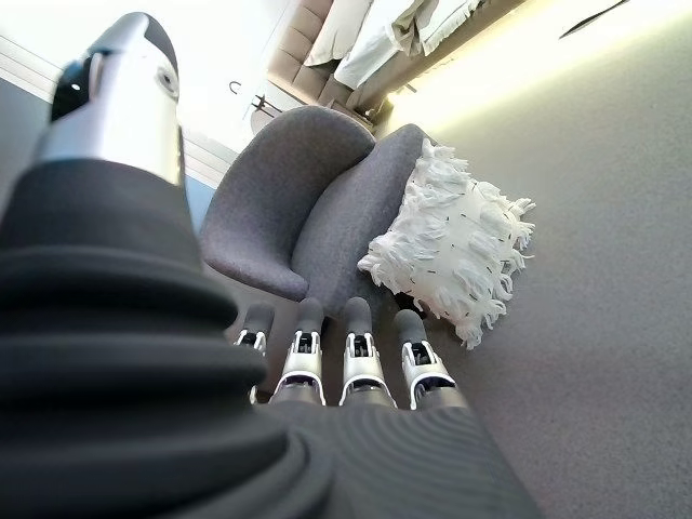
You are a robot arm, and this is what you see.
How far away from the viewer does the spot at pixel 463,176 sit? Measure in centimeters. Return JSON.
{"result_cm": 81.4}
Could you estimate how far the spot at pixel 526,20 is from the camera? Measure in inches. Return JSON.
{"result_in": 48.1}
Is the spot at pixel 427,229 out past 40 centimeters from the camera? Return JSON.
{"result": true}
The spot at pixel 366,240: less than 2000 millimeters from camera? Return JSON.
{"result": true}
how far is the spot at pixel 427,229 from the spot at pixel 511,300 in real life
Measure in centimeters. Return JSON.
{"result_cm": 28.7}
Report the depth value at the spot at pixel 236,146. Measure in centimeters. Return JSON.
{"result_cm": 228.4}
